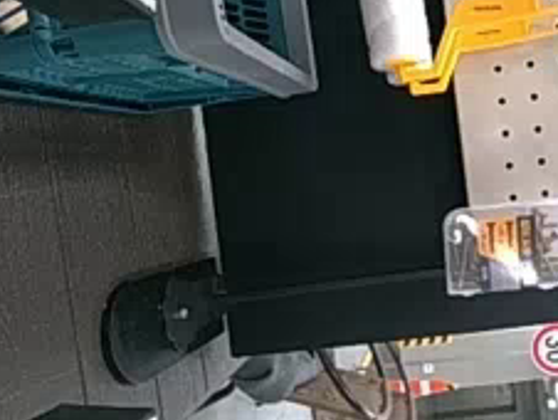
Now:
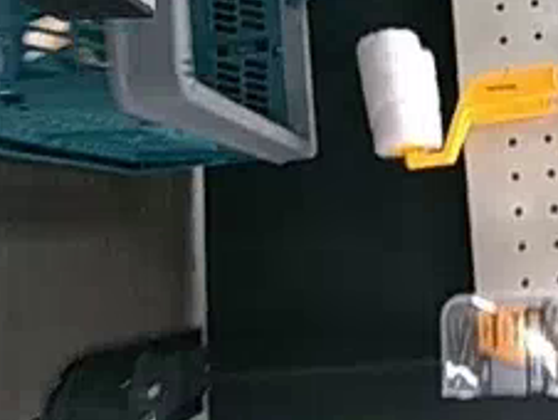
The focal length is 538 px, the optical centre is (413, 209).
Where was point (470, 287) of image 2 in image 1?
[464, 203]
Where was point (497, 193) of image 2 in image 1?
[485, 118]
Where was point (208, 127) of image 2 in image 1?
[231, 63]
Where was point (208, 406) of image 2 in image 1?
[228, 326]
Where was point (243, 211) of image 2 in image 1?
[244, 146]
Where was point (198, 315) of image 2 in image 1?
[212, 248]
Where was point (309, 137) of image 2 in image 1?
[310, 70]
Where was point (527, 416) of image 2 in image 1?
[518, 316]
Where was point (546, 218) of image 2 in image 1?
[531, 138]
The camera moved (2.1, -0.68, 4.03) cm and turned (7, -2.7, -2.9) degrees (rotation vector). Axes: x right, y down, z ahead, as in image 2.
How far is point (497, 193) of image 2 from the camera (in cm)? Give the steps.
Same point in image 1: (485, 118)
Lens distortion: small
Without the rotation = (485, 118) rotated by (-7, 2.7, 2.9) degrees = (513, 188)
Disparity in x = 513 - 497 = 16 px
Pixels from centre = 513 - 413 = 100 px
Depth = (focal length * move right - pixels from centre * move ahead) / disparity = (538 * 2.1 - 100 * 4.03) / 16 = (1129.8 - 403) / 16 = 726.8 / 16 = 45.4 cm
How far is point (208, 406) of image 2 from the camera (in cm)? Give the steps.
Same point in image 1: (228, 326)
Lens distortion: small
Without the rotation = (228, 326) rotated by (-7, 2.7, 2.9) degrees = (243, 385)
Disparity in x = 243 - 208 = 35 px
Pixels from centre = 243 - 413 = -170 px
Depth = (focal length * move right - pixels from centre * move ahead) / disparity = (538 * 2.1 - (-170) * 4.03) / 35 = (1129.8 - (-685.1)) / 35 = 1814.9 / 35 = 51.9 cm
